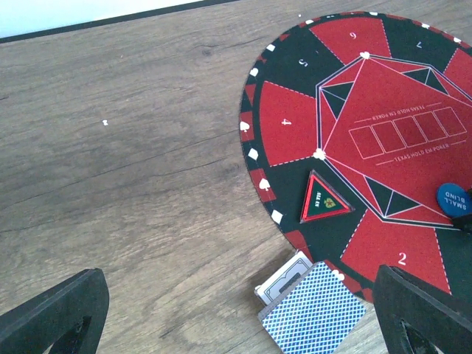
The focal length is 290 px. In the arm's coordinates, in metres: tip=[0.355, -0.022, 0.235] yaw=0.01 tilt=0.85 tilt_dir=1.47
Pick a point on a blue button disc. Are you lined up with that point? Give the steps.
Blue button disc: at (454, 202)
Spot straight below the gripper: (216, 298)
Offset right in the image ~ 0.308 m
Offset up in the image ~ 0.113 m
Image right, in the arm's axes = (cos(yaw), sin(yaw)) = (cos(0.01), sin(0.01)) = (1.000, 0.010)
Image up, in the arm's axes = (-sin(yaw), cos(yaw)) = (-0.010, 1.000)
Move = offset right * image right + offset up * image up = 0.308 * (1.000, 0.010) + 0.113 * (-0.010, 1.000) = (0.307, 0.116) m
Goal = tip + move = (0.355, -0.022) + (0.307, 0.116) = (0.662, 0.094) m
Distance to move = sqrt(0.307**2 + 0.116**2) = 0.328 m
Lined up (within 0.02 m)? 0.328 >= 0.02, so no
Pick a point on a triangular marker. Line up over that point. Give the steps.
Triangular marker: at (323, 203)
Spot straight below the gripper: (216, 298)
Offset right in the image ~ 0.126 m
Offset up in the image ~ 0.106 m
Image right, in the arm's axes = (cos(yaw), sin(yaw)) = (cos(0.01), sin(0.01)) = (1.000, 0.010)
Image up, in the arm's axes = (-sin(yaw), cos(yaw)) = (-0.010, 1.000)
Move = offset right * image right + offset up * image up = 0.126 * (1.000, 0.010) + 0.106 * (-0.010, 1.000) = (0.125, 0.107) m
Goal = tip + move = (0.355, -0.022) + (0.125, 0.107) = (0.480, 0.085) m
Distance to move = sqrt(0.125**2 + 0.107**2) = 0.165 m
Already lined up (within 0.02 m)? 0.165 >= 0.02, so no
